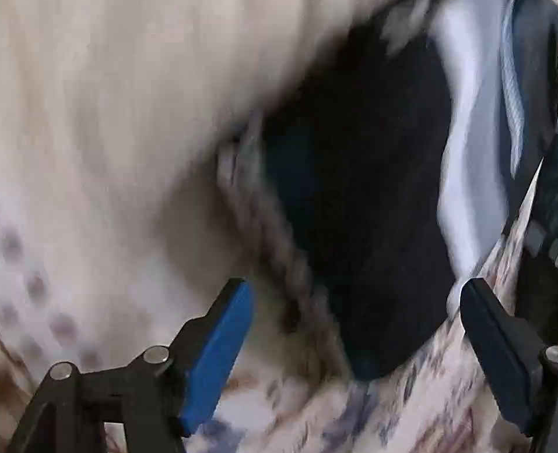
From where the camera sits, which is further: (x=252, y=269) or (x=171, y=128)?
(x=252, y=269)

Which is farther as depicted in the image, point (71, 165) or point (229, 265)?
point (229, 265)

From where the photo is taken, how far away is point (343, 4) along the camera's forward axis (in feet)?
0.551

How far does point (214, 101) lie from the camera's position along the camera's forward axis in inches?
5.66

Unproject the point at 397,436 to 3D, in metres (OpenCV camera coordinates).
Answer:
(0.160, 0.327, 0.457)

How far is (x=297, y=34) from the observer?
15.8 cm

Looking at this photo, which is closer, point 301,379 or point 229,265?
point 229,265

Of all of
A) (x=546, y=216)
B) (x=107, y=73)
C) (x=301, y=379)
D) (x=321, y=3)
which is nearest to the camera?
(x=107, y=73)

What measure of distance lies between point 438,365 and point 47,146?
0.531 metres

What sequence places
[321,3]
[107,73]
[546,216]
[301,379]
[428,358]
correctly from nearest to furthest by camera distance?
[107,73] < [321,3] < [301,379] < [428,358] < [546,216]

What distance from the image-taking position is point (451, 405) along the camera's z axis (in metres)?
0.652

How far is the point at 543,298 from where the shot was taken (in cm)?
58.5

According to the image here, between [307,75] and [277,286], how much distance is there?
4.55 inches

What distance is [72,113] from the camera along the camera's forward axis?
109mm

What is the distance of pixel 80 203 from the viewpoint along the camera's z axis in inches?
4.72

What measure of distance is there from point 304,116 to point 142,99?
0.068 meters

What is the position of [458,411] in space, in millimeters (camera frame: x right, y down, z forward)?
(427, 494, 747)

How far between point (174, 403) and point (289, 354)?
0.163 metres

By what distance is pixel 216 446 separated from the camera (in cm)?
20.7

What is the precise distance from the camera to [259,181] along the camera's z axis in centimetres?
14.6

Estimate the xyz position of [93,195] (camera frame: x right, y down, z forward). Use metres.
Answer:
(-0.071, -0.009, 0.123)

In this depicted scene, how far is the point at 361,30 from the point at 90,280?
7.51 inches

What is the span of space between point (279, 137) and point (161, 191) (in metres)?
0.054
